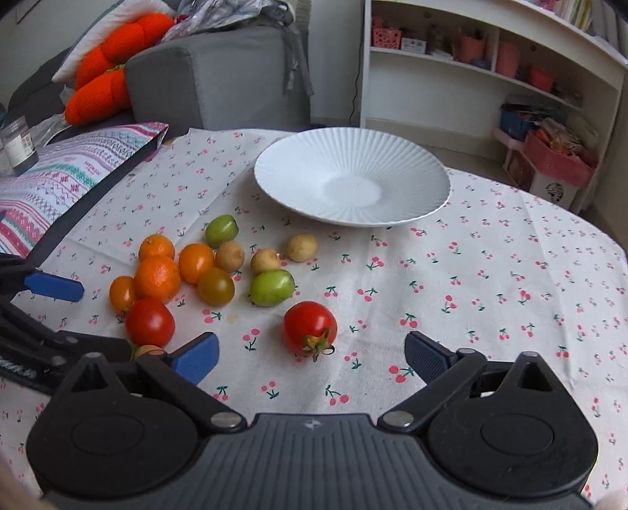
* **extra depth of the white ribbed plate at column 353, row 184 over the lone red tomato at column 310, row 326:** 5.9 inches
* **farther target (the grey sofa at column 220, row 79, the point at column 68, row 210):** the grey sofa at column 220, row 79
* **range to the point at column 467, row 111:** 41.5 inches
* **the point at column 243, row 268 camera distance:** 10.1 inches
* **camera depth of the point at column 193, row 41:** 14.4 inches
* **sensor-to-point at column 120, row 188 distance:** 14.7 inches
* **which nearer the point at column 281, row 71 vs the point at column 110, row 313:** the point at column 110, row 313
